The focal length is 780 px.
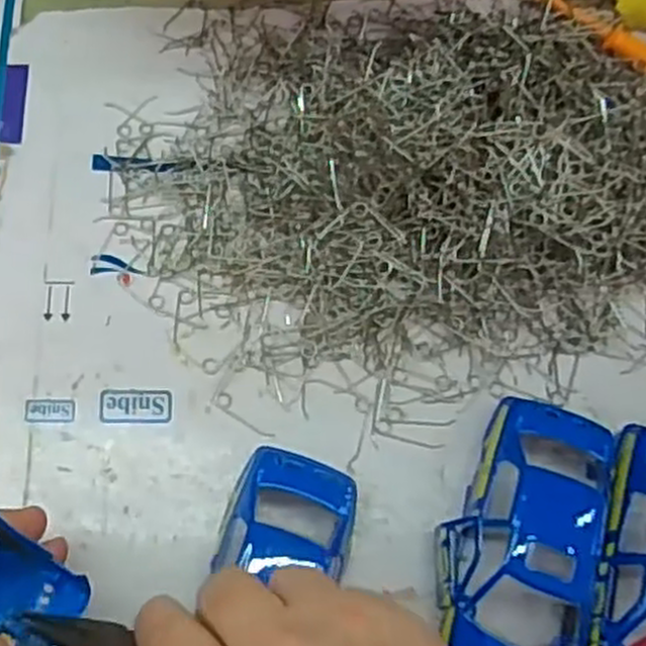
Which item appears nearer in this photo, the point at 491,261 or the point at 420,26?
the point at 491,261

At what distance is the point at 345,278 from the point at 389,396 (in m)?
0.059

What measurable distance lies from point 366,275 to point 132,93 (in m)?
0.163

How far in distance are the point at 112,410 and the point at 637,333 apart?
0.250 m

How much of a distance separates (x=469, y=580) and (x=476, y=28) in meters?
0.262

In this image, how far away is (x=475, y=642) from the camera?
0.327 meters

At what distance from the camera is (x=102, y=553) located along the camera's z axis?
335 mm

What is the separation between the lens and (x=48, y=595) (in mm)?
288

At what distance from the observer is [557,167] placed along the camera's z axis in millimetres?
392

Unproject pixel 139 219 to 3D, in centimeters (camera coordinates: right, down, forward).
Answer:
(-9.4, -5.3, 38.8)

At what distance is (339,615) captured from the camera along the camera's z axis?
24.1 cm

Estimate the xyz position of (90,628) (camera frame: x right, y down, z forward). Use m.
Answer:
(-0.084, 0.108, 0.280)

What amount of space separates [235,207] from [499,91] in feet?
0.456

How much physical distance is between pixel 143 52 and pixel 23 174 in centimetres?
10.0

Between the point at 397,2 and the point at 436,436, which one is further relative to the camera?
the point at 397,2

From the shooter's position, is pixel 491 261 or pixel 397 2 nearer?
pixel 491 261

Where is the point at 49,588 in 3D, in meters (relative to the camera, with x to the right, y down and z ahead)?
(-0.103, 0.099, 0.289)

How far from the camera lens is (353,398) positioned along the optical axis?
378 millimetres

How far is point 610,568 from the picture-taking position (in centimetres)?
34.7

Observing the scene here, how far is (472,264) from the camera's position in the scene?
0.385 m

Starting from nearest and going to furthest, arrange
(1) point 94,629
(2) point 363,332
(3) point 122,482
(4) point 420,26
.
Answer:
1. (1) point 94,629
2. (3) point 122,482
3. (2) point 363,332
4. (4) point 420,26

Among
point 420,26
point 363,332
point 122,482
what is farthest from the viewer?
point 420,26

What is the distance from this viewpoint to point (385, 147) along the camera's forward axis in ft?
1.196
